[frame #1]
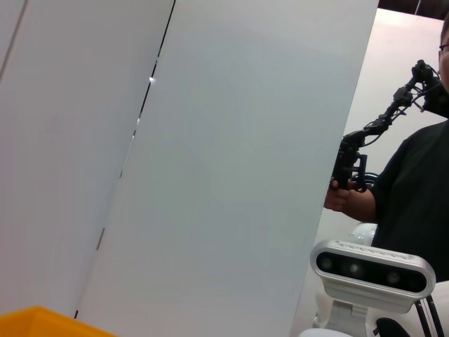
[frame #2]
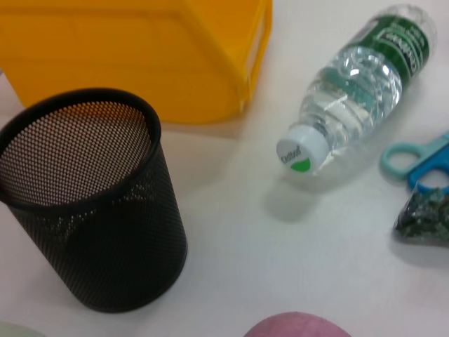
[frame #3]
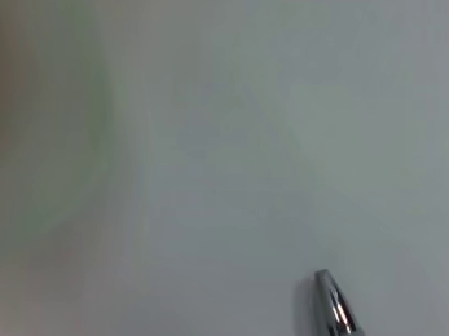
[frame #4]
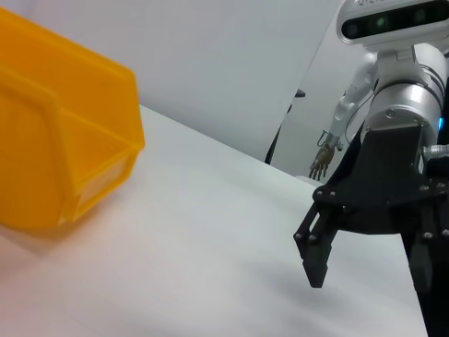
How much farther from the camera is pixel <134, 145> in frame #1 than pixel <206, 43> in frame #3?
25.2 in.
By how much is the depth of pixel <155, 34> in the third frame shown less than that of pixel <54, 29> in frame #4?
24.1 in.
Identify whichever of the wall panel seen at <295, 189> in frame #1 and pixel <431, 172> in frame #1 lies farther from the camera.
Pixel <431, 172> in frame #1.
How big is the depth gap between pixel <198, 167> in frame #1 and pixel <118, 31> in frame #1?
6.2 in.
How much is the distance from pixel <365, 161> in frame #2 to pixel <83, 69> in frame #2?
8.7 in.
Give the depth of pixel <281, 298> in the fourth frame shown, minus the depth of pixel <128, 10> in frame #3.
11.6 in.
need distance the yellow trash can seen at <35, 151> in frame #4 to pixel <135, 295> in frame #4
5.0 in.
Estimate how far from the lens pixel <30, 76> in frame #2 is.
13.8 in.
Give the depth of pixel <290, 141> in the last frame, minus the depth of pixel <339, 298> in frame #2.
98.8 in.
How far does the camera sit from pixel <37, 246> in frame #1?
24.3 in.
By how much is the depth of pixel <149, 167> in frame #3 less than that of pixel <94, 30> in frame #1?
16.2 in.
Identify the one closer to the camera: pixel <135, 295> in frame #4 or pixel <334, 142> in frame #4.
Pixel <135, 295> in frame #4.
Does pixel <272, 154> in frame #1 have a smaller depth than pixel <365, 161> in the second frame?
No.
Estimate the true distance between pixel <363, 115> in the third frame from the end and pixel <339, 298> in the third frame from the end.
4.9 in.
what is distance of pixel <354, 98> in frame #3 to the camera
8.2 in.
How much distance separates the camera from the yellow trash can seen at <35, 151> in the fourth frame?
15.5 in.
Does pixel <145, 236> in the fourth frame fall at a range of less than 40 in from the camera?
Yes.
